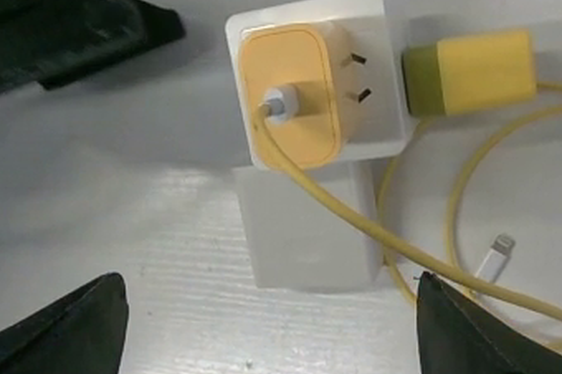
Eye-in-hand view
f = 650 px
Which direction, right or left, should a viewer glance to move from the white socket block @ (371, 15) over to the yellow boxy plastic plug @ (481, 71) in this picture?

right

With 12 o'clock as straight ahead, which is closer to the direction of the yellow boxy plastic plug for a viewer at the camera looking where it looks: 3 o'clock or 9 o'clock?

3 o'clock

